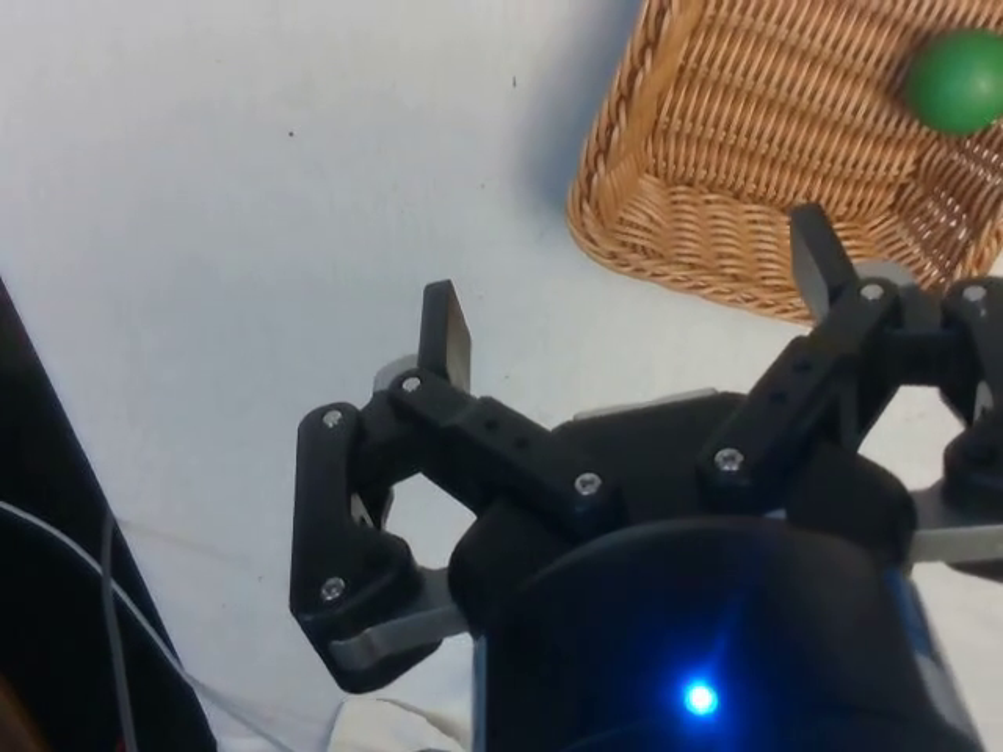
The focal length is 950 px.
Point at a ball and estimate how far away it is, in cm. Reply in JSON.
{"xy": [956, 80], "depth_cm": 40.0}
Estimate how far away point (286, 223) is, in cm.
51.0
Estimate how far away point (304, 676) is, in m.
0.802
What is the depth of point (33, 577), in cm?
81.8
